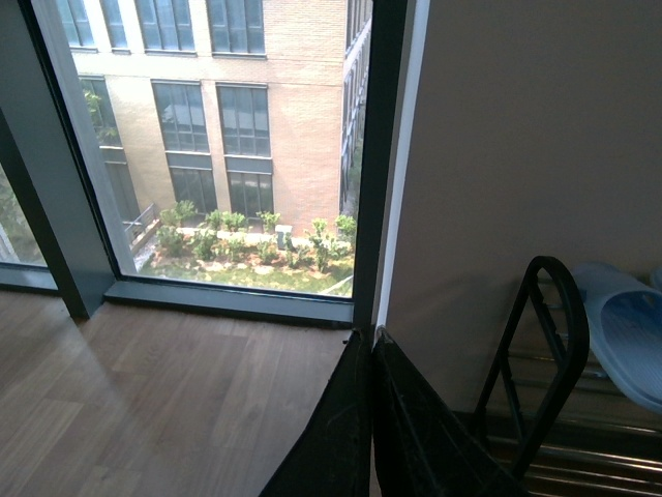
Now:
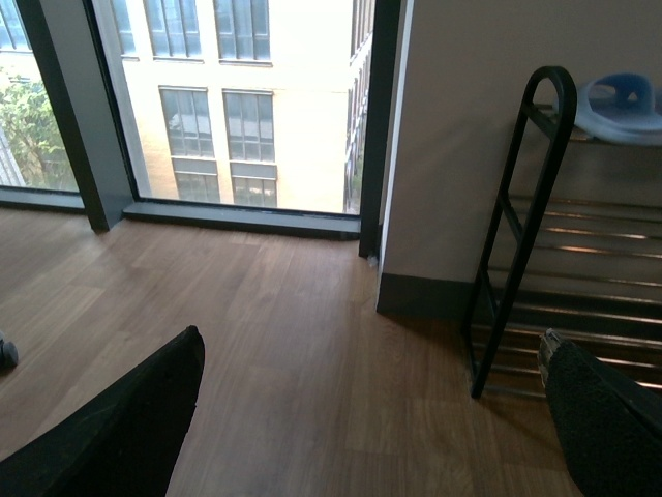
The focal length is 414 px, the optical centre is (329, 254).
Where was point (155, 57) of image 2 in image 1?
[147, 50]
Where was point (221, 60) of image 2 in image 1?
[215, 53]
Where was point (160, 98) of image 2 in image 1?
[153, 92]
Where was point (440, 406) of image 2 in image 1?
hidden
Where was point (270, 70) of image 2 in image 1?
[264, 64]
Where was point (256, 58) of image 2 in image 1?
[249, 51]
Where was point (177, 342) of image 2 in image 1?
on the gripper
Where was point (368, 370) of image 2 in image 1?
hidden
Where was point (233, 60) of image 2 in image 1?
[226, 53]
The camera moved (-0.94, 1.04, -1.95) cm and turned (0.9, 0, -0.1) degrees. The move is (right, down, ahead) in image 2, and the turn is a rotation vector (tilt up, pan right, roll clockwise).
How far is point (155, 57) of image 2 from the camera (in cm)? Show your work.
Match in image 1: (147, 50)
Lens distortion: small
Without the rotation = (147, 50) rotated by (-0.9, 0, 0.1) degrees = (149, 58)
Disparity in x = 149 - 155 = -6 px, too small to triangulate
Depth ≈ 109.5 cm
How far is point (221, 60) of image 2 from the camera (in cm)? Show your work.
Match in image 1: (215, 53)
Lens distortion: small
Without the rotation = (215, 53) rotated by (-0.9, 0, 0.1) degrees = (216, 61)
Disparity in x = 216 - 221 = -5 px, too small to triangulate
Depth ≈ 106.5 cm
